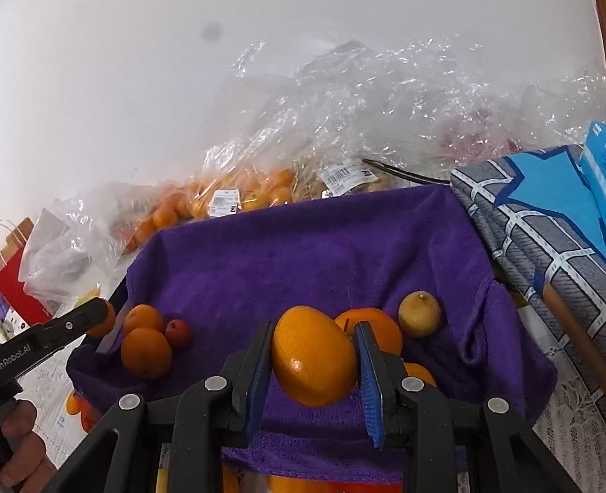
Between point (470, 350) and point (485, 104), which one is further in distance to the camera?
point (485, 104)

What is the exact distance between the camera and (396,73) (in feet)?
0.987

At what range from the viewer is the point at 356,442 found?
99 millimetres

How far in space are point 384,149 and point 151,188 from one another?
33.8 cm

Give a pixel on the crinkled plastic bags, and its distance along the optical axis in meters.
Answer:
(402, 91), 0.305 meters

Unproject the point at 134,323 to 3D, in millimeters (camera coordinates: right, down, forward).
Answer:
(-145, 64, 211)

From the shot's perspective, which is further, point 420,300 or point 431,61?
point 431,61

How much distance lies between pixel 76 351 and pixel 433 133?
43.5 cm

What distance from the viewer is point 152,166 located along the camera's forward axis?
467mm

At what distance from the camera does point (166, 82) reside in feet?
1.219

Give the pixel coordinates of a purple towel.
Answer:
[308,255]

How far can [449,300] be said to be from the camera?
0.159 metres

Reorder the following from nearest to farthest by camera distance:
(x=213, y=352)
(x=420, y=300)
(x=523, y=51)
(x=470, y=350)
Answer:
(x=470, y=350) < (x=420, y=300) < (x=213, y=352) < (x=523, y=51)

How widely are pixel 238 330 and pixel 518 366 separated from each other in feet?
0.616

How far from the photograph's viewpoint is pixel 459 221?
18.9 centimetres

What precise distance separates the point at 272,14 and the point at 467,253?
37.2cm

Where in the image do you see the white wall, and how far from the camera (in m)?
(308, 29), 0.304 m

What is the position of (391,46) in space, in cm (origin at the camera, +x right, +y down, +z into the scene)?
(11.1, -26.1, 29.9)

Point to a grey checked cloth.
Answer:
(566, 274)

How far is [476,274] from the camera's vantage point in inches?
5.78

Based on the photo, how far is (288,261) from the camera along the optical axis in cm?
26.1
